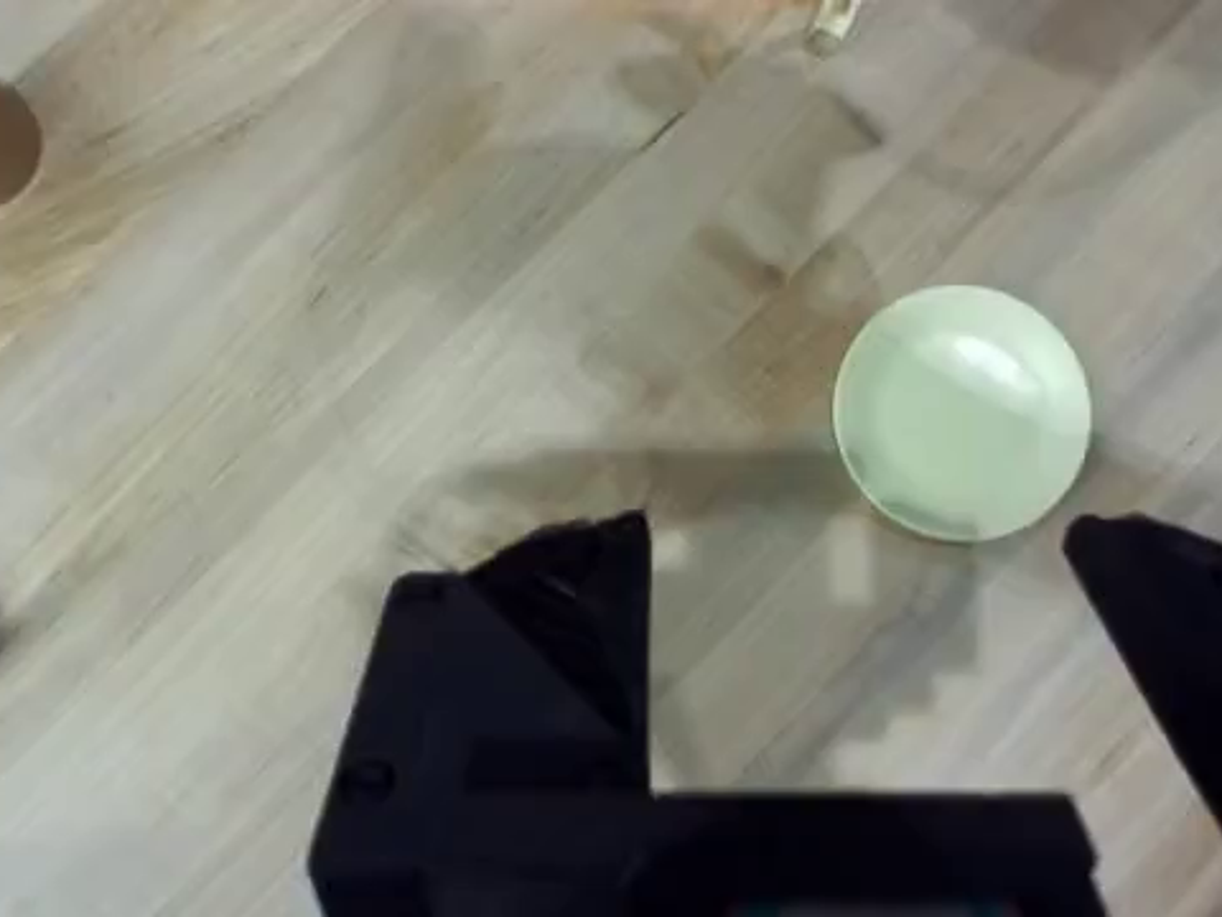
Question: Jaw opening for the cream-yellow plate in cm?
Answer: 11.5 cm

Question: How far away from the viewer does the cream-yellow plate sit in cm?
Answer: 41.6 cm

